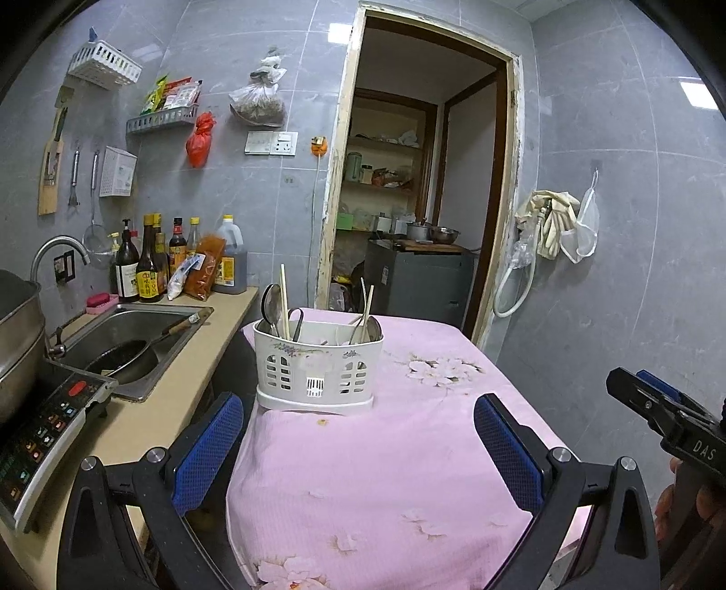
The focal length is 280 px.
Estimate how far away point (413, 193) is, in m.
2.118
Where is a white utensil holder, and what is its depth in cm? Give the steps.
Location: (331, 377)
Endpoints: (257, 362), (376, 371)
Size in pixels = sqrt((376 - 257)^2 + (371 - 362)^2) = 119 px
True size ≈ 17.3 cm
Distance from the camera = focal length * true size / size in pixels = 280 * 17.3 / 119 = 40.7 cm
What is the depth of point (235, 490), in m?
0.245
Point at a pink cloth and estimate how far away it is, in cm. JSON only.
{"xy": [391, 496], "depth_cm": 26.7}
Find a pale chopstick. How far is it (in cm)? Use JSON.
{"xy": [286, 320], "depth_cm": 39.5}
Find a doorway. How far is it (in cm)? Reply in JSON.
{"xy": [427, 173], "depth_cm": 197.1}
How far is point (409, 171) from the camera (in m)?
2.105
